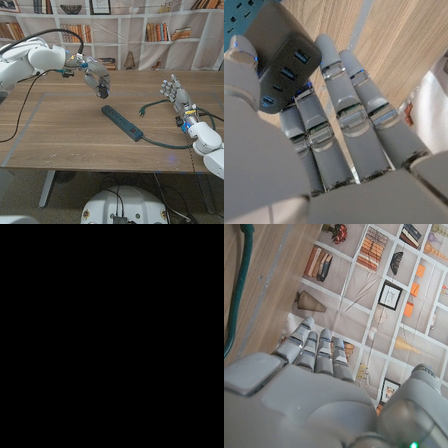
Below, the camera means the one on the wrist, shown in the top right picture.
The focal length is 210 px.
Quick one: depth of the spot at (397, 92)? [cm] Approx. 60.9 cm
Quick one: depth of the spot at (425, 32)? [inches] Approx. 18.4 in
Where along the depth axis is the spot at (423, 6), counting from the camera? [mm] Approx. 415 mm
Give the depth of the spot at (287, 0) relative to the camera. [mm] Approx. 296 mm
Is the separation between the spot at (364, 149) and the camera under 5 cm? No
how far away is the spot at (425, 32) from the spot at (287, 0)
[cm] Approx. 30.1 cm
